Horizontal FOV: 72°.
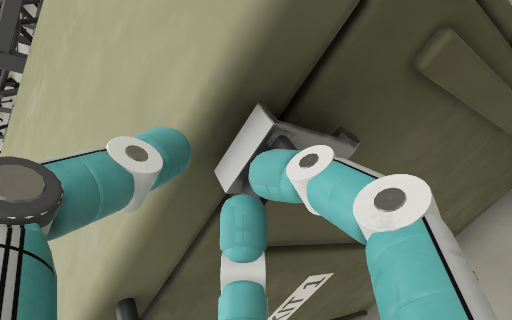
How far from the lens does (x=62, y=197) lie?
7.5cm

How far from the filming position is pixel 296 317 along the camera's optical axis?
16.46 inches

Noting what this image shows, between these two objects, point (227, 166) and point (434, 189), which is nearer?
point (227, 166)

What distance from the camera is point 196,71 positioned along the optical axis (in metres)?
0.15

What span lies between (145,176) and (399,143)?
192mm

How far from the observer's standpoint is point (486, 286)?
46.8cm

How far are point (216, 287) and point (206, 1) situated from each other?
0.20 meters

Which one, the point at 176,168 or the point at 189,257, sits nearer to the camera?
the point at 176,168

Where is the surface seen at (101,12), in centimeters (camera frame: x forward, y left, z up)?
(26.1, 11.4, 10.8)

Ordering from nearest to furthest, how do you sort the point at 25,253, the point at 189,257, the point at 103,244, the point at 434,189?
the point at 25,253 → the point at 103,244 → the point at 189,257 → the point at 434,189

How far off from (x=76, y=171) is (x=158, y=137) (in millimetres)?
33

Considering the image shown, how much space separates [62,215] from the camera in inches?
3.03

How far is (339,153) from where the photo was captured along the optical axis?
0.576 ft

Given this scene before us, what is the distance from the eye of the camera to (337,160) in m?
0.10

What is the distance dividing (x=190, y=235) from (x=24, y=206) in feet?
0.45

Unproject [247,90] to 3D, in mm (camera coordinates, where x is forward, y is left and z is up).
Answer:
(147, 4, 29)

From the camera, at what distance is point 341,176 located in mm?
96

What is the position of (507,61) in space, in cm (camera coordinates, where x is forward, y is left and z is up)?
(23.1, -16.3, 6.4)

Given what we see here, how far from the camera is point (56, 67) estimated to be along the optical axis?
34.9cm

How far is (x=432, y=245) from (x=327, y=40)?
0.11m

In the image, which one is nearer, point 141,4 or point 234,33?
point 234,33

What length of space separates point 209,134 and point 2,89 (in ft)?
4.05

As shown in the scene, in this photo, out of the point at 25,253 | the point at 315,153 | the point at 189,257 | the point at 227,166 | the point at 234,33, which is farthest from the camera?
the point at 189,257
